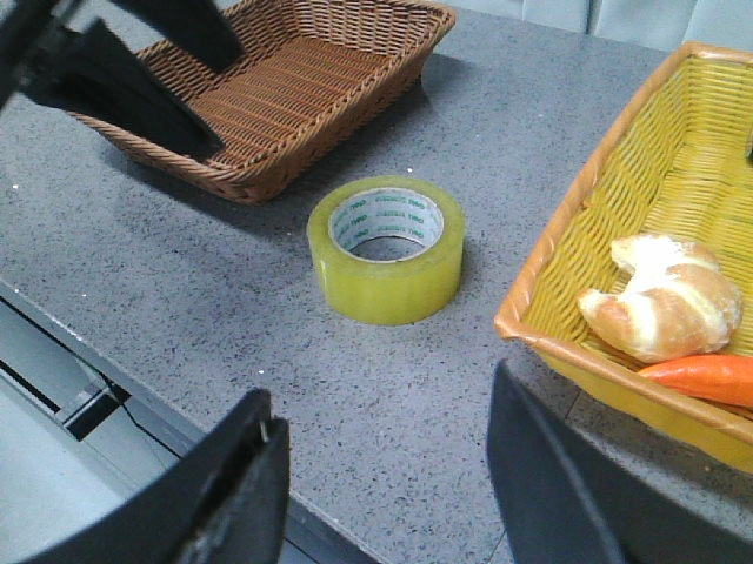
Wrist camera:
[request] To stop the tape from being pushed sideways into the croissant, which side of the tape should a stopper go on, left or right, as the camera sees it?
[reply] Right.
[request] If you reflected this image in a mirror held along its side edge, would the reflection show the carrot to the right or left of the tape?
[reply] Left.
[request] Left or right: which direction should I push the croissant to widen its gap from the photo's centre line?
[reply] Right.
